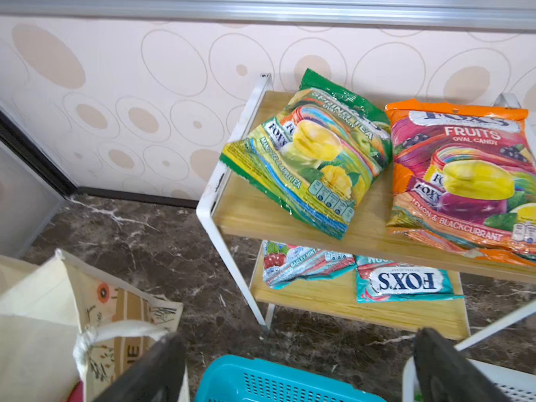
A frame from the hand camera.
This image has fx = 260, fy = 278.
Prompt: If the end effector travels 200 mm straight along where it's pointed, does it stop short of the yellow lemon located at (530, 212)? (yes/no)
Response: No.

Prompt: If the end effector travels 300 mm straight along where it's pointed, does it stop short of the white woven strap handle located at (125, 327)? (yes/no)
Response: No.

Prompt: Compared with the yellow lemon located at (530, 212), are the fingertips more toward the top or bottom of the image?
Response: Bottom.

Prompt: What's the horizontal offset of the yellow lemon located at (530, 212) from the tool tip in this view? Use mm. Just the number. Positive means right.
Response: 175

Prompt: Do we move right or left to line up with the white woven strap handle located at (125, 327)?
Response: left

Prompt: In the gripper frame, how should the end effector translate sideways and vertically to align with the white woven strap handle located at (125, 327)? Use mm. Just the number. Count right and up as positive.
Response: (-178, -151)

